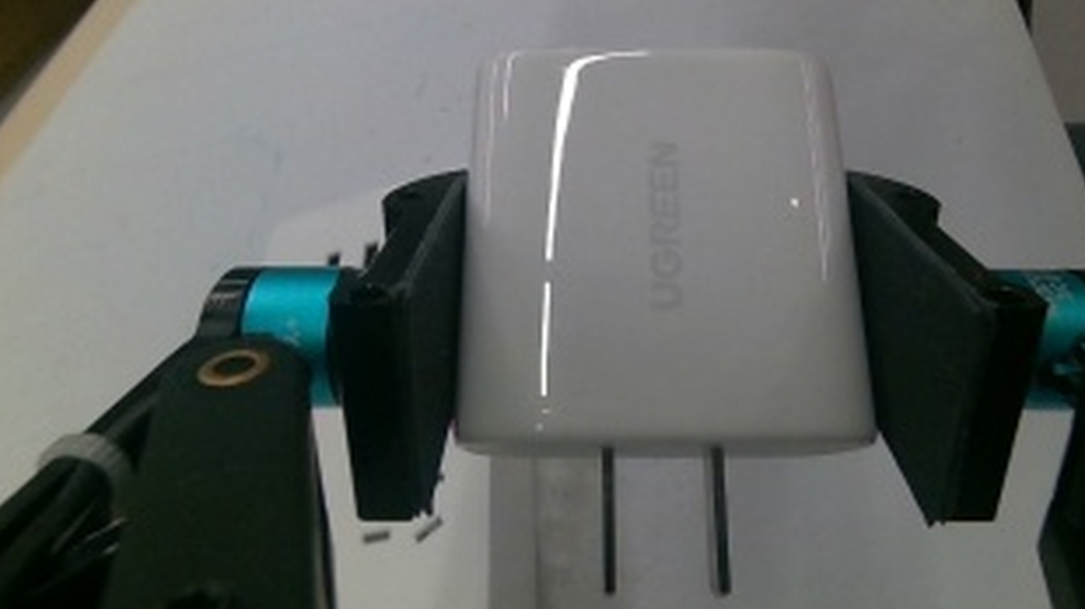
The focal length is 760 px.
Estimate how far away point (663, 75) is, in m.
0.088
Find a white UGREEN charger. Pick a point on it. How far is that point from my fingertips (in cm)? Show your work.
Where the fingertips would meet: at (649, 274), depth ≈ 11.4 cm
White UGREEN charger: at (663, 320), depth ≈ 7.8 cm
Forward = object depth - fingertip depth = 7.8 - 11.4 = -3.6 cm
Right of the fingertips ≈ -0.2 cm
Down from the fingertips ≈ 0.2 cm
Total distance = √(forward² + right² + down²) = √((-3.6)² + (-0.2)² + 0.2²) = 3.6 cm
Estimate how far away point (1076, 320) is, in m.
0.074
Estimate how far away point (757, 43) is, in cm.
29.1
